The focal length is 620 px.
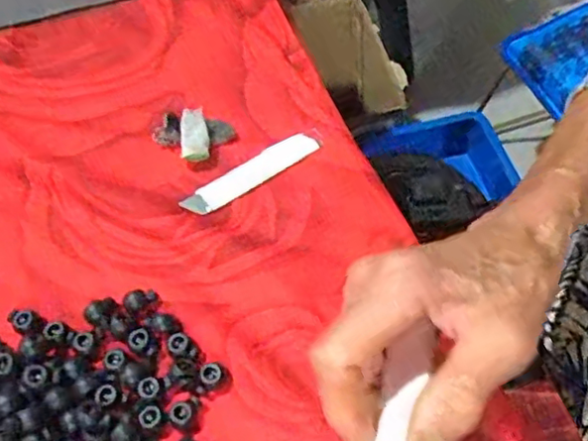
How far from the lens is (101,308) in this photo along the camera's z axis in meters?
0.37

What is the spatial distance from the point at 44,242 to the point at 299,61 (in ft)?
0.76

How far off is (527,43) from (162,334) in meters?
0.69

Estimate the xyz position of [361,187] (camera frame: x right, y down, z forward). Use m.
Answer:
(0.046, -0.022, 0.418)

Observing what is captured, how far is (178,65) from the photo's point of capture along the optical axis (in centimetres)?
48.9

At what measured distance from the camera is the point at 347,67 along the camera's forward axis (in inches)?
38.59

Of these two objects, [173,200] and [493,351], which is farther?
[173,200]

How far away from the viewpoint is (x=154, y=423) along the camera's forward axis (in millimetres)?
326

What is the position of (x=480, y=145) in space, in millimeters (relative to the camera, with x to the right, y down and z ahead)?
(243, -98, 806)

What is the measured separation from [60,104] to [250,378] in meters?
0.26

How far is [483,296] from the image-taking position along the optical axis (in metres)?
0.24

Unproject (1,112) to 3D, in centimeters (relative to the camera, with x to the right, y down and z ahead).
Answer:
(-21.6, -8.0, 46.1)

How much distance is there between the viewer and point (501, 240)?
0.26 meters

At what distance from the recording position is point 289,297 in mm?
368

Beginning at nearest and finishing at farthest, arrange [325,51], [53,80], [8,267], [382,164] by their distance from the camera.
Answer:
[8,267] < [53,80] < [382,164] < [325,51]

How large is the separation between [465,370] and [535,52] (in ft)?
2.30

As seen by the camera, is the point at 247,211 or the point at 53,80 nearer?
the point at 247,211

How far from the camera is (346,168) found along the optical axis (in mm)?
427

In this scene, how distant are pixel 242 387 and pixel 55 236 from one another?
0.16m

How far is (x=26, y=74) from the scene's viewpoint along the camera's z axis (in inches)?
19.21

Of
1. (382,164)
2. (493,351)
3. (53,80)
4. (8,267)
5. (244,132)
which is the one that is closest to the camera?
(493,351)

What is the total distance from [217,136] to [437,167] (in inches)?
16.82

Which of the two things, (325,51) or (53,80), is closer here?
(53,80)
